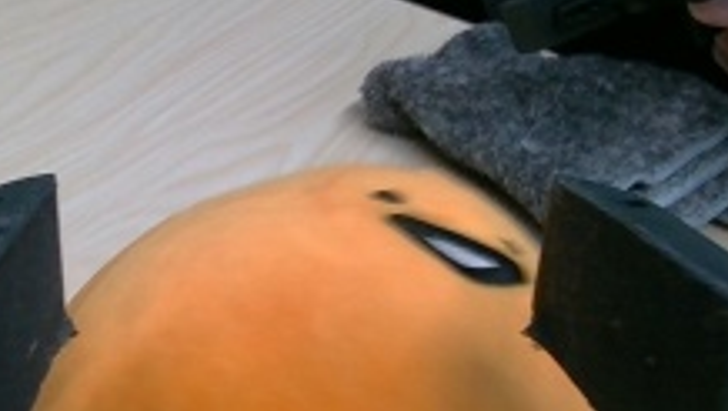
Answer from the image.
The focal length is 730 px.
Measured from the camera, the cloth near (562, 115) sits behind the toy near (315, 375) by 10 inches.
The photo places point (352, 365) at a depth of 4 inches.
The distance from the camera to point (155, 202) is 11 inches.
Going straight from the toy near (315, 375) to the cloth near (562, 115) covers 11 inches.
The vector from point (576, 85) to point (288, 145) has a length of 5 inches.
